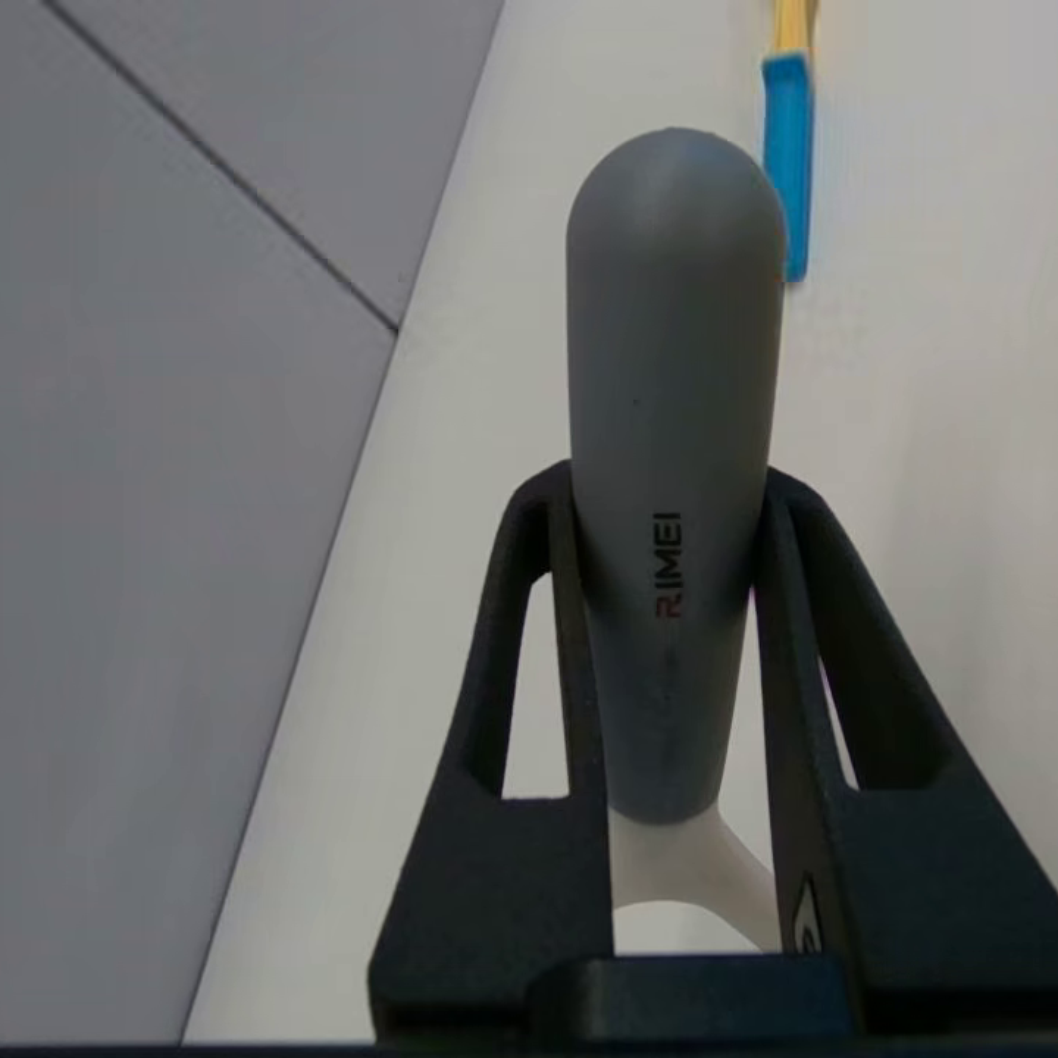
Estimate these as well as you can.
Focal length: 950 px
### width of the grey handle at (675, 225)?
[a] 1.2 cm [b] 2.3 cm
b

### Need depth of the grey handle at (675, 225) from the camera.
[a] 15.1 cm [b] 9.0 cm [c] 5.4 cm [d] 25.3 cm
b

